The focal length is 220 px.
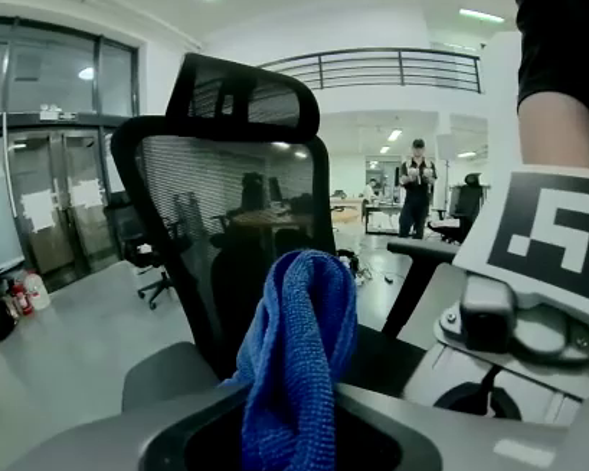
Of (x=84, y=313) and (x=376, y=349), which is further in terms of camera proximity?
(x=84, y=313)

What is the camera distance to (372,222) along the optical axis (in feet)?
14.62

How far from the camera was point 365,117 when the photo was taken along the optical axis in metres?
4.07

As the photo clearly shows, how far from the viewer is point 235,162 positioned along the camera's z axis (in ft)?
1.42

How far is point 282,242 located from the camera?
1.613 ft

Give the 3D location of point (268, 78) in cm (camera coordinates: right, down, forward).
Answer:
(-5.4, -35.4, 44.8)

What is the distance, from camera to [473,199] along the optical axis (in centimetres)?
245.1

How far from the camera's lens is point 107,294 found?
2.02 metres

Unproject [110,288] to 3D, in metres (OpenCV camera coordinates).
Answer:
(-2.346, 0.581, 2.183)

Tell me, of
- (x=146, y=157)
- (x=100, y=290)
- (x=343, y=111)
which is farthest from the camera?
(x=343, y=111)

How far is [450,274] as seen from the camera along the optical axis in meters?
2.15

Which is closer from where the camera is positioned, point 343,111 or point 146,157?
point 146,157

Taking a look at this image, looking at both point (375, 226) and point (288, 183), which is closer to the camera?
point (288, 183)

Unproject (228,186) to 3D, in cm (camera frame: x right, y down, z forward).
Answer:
(-12.9, -9.9, 42.2)

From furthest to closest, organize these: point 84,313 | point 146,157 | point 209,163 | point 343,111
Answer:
point 343,111
point 84,313
point 209,163
point 146,157

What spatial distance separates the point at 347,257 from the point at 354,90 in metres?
3.29

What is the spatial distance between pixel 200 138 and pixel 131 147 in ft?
0.41

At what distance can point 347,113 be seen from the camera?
12.797ft

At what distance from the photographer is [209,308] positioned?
1.212ft

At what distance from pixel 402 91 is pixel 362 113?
829 millimetres

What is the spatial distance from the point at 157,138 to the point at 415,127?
17.615ft

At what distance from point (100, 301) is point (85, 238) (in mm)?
1578

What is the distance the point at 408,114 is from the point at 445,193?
5.572ft
